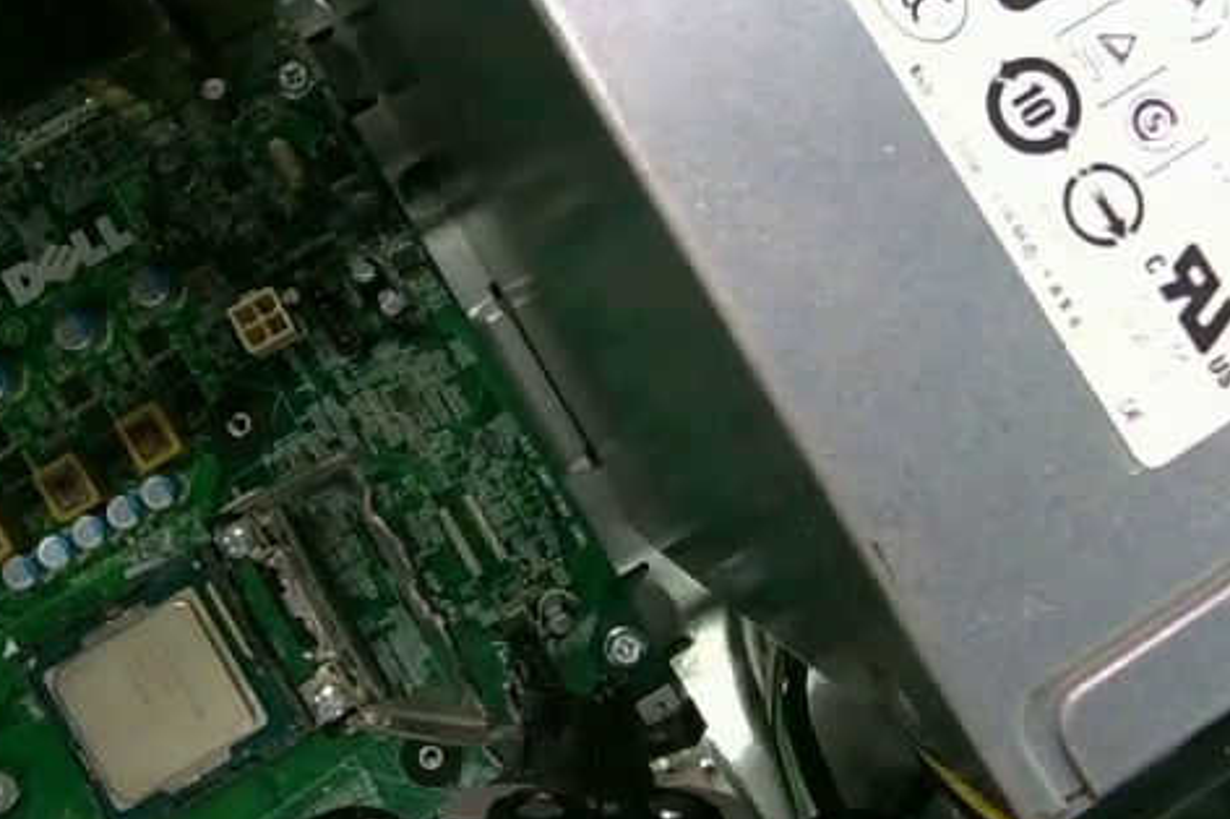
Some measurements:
* **the cpu at (155, 695) physical width:** 3.1 centimeters
* **real distance the cpu at (155, 695) to the power supply at (942, 123):** 17.9 centimeters
